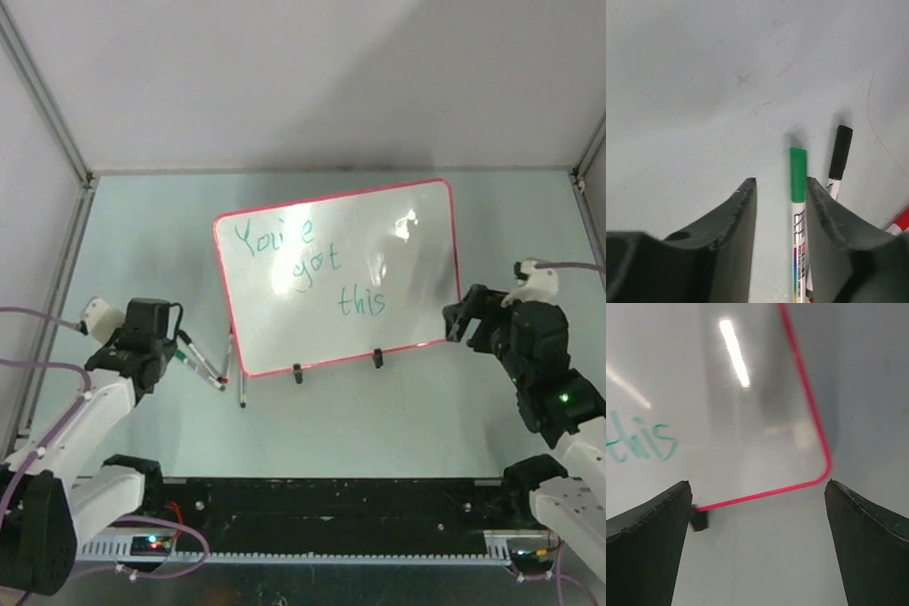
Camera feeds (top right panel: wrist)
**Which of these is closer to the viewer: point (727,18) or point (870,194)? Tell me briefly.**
Comparing point (727,18) and point (870,194), the smaller distance from the camera belongs to point (727,18).

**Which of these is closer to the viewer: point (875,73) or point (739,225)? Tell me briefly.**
Comparing point (875,73) and point (739,225), the smaller distance from the camera belongs to point (739,225).

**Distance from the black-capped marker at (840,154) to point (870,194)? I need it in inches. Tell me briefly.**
The estimated distance from the black-capped marker at (840,154) to point (870,194) is 2.0 in.

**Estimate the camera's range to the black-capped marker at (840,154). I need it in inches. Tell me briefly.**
The estimated depth of the black-capped marker at (840,154) from the camera is 8.0 in.

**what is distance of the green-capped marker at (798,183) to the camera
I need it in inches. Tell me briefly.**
The camera sees the green-capped marker at (798,183) at a depth of 8.0 in.

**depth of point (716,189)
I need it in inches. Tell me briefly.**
The distance between the lens and point (716,189) is 7.7 in.

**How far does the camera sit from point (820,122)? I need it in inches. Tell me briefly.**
From the lens, point (820,122) is about 8.1 in away.

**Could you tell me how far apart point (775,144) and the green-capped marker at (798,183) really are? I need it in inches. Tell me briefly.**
The real-world distance between point (775,144) and the green-capped marker at (798,183) is approximately 1.4 in.

